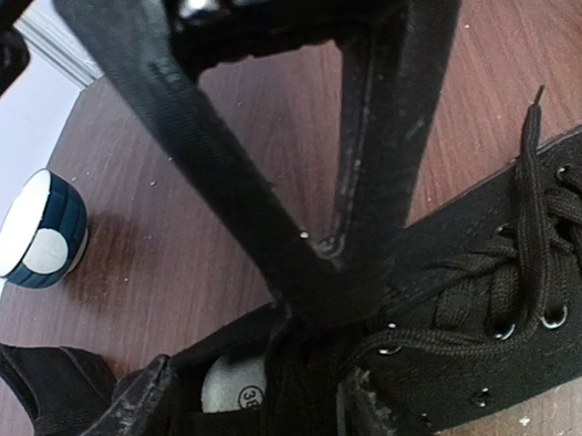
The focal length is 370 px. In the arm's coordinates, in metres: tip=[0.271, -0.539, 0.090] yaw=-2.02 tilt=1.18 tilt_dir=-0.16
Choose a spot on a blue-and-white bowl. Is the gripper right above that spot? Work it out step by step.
Blue-and-white bowl: at (42, 245)
Spot straight below the gripper: (354, 390)
Gap right in the image ≈ -0.220 m
Gap up in the image ≈ 0.107 m
Image right, in the arm's axes = (cos(yaw), sin(yaw)) = (cos(-2.02), sin(-2.02)) = (-0.434, -0.901)
Image up, in the arm's axes = (-sin(yaw), cos(yaw)) = (0.901, -0.434)
Move = gap right · image right + gap up · image up = -0.220 · (-0.434, -0.901) + 0.107 · (0.901, -0.434) = (0.192, 0.152) m
New position = tip + move = (0.271, -0.539) + (0.192, 0.152) = (0.463, -0.387) m
Distance to move = √(0.192² + 0.152²) = 0.245 m
Lined up (within 0.02 m)? 0.245 ≥ 0.02, so no
